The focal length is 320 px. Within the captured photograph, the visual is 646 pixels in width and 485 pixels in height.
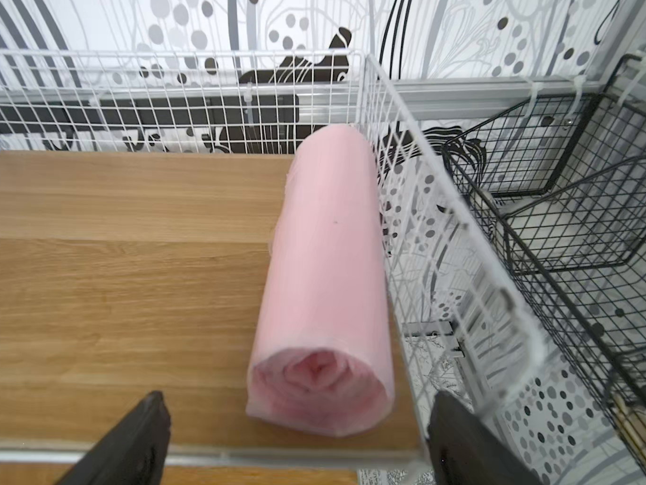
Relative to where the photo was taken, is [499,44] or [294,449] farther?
[499,44]

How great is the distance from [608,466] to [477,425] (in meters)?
0.469

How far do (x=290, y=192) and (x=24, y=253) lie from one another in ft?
0.498

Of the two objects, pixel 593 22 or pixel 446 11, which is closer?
pixel 446 11

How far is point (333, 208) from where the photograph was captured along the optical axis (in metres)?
0.132

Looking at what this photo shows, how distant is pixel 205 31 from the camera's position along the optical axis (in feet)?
0.929

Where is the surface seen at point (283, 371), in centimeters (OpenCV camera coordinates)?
(-1.3, 3.7, 10.0)

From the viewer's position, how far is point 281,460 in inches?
4.43

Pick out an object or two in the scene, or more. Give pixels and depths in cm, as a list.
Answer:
- pink roll (327,276): 10.8 cm

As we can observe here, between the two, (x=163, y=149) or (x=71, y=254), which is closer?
(x=71, y=254)

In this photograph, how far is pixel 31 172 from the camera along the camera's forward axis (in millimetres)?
215

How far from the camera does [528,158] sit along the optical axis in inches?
15.78

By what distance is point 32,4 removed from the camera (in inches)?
9.83

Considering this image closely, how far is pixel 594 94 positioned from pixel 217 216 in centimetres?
38.7

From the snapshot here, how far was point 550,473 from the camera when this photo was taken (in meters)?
0.485

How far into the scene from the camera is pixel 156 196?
203 millimetres

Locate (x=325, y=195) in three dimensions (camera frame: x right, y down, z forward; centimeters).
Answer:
(0.0, -1.9, 13.8)

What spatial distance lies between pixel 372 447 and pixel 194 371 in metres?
0.073
